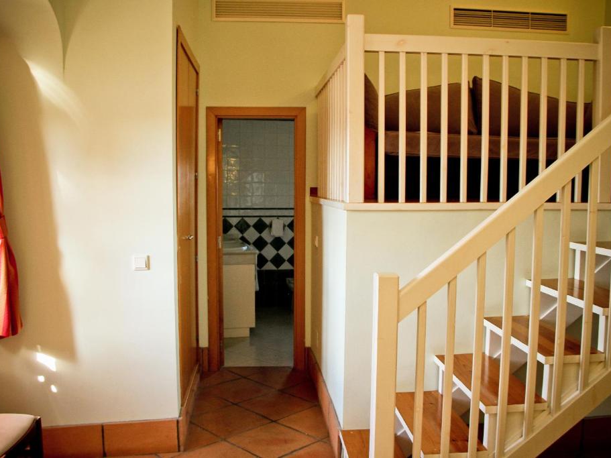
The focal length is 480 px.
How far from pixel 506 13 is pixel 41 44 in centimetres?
345

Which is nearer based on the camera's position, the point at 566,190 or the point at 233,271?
the point at 566,190

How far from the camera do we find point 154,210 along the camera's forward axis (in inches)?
105

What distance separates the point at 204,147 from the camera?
386cm

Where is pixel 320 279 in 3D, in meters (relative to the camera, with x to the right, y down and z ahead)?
(0.11, 0.37, 3.48)

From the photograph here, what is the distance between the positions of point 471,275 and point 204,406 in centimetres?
206

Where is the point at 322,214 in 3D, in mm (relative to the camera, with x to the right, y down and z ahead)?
(117, -103, 3353)

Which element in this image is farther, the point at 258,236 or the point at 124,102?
the point at 258,236

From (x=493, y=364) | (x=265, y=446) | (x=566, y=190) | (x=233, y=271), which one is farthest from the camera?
(x=233, y=271)

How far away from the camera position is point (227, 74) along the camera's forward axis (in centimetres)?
381

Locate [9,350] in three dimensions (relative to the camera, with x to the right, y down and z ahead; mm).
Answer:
(-1630, 667, 2650)

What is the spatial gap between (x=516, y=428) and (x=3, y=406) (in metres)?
2.65

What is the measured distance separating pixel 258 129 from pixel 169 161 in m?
3.47

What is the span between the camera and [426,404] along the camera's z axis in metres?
2.44

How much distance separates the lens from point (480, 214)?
2.59m

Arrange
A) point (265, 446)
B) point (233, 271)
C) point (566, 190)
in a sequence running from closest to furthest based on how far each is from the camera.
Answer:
1. point (566, 190)
2. point (265, 446)
3. point (233, 271)

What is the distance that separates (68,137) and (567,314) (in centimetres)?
278

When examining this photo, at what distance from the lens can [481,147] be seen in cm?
268

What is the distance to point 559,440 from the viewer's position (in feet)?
9.32

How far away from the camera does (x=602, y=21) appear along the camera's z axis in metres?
4.03

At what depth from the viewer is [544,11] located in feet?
13.1

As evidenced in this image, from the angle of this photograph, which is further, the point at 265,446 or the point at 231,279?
the point at 231,279

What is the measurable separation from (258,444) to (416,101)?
7.89ft
